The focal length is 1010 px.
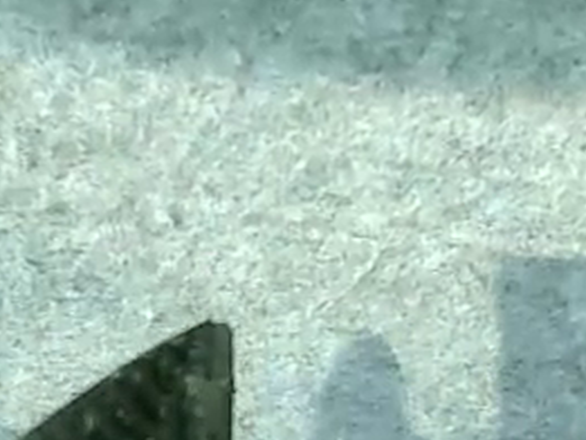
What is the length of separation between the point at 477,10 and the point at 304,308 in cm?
6.8

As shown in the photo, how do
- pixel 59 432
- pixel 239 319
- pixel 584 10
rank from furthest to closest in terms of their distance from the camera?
1. pixel 239 319
2. pixel 584 10
3. pixel 59 432

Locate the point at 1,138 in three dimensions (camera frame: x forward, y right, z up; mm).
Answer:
(192, -55, 16)

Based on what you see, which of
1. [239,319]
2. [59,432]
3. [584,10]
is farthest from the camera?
[239,319]

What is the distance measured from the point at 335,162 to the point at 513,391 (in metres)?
0.06

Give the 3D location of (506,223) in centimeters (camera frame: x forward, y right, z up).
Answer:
(19.9, 4.2, -0.1)

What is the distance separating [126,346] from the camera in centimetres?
20.9

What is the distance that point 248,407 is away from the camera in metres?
0.21

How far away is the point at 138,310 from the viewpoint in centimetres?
20.5

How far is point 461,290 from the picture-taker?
20.5 centimetres

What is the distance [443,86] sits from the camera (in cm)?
18.8

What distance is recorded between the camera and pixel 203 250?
0.20m

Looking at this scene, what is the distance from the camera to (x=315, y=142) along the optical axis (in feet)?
0.63

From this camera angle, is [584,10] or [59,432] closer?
[59,432]

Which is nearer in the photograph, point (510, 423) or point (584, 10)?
point (584, 10)

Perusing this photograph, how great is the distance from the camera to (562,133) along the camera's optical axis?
0.19 metres

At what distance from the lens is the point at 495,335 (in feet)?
0.68

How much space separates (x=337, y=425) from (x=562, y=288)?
2.17 inches

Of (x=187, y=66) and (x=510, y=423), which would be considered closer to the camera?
(x=187, y=66)

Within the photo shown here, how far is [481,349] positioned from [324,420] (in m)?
0.04

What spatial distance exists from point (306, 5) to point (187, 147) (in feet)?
0.12

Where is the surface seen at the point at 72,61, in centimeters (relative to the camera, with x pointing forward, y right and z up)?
(18.6, -4.1, 2.9)

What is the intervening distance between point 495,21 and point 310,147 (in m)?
0.04
